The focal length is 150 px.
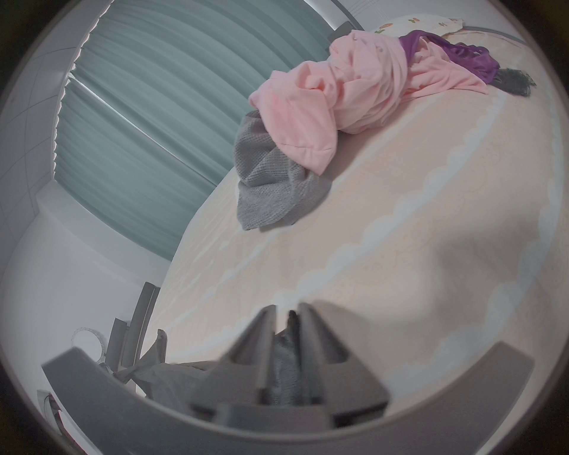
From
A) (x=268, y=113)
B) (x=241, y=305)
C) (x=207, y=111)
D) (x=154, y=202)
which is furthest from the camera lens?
(x=154, y=202)

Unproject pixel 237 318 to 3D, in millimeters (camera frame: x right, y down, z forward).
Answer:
(-47, 92, 137)

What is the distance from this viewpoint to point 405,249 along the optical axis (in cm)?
7.1

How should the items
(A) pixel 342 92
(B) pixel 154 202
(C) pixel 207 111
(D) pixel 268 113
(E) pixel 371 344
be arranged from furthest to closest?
1. (B) pixel 154 202
2. (C) pixel 207 111
3. (D) pixel 268 113
4. (A) pixel 342 92
5. (E) pixel 371 344

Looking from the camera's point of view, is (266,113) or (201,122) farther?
(201,122)

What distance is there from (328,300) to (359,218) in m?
0.06

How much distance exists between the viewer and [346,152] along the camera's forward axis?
0.507 feet

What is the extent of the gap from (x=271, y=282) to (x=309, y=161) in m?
0.11

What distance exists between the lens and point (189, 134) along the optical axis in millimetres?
1044

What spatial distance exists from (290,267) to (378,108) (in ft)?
0.56

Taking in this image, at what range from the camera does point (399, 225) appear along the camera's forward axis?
0.262ft

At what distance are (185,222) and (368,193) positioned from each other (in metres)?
2.02

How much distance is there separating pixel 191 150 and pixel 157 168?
1.452 feet

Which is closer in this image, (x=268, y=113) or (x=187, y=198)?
(x=268, y=113)

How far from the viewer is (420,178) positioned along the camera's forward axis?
0.08 meters

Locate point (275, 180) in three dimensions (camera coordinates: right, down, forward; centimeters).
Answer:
(-0.9, -5.0, 15.8)

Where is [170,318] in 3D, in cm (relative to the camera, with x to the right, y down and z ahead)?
(-30.2, 24.1, 31.1)

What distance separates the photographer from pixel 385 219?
89 millimetres

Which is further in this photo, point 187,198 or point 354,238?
point 187,198

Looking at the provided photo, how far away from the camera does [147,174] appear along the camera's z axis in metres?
1.20

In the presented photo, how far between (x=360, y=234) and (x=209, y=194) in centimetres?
162.9

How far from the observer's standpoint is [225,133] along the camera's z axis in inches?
42.98

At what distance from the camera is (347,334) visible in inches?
2.70
